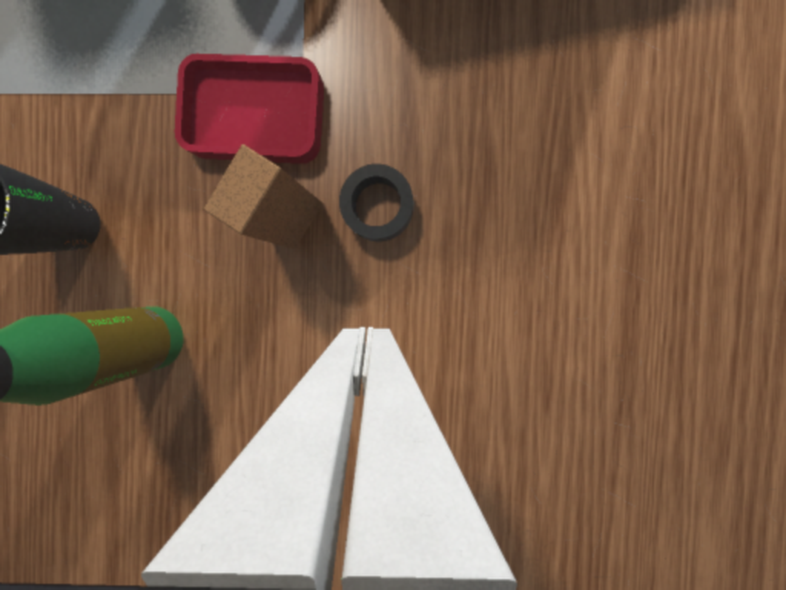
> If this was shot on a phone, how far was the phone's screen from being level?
4°
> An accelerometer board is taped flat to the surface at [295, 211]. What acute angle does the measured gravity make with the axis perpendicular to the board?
90°
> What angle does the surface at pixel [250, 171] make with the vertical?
90°
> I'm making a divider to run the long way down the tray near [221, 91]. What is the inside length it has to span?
8.7 cm
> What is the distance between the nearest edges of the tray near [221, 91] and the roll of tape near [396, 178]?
3.2 cm
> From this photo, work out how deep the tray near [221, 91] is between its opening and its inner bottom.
1.1 cm
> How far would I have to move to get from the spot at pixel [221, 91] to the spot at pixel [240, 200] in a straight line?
13.2 cm
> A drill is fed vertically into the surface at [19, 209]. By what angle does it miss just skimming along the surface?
4°
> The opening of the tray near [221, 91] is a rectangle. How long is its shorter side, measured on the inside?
5.6 cm
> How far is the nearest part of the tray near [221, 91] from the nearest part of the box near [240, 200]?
1.5 cm
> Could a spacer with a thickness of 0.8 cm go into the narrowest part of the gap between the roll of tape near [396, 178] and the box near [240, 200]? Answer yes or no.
Yes
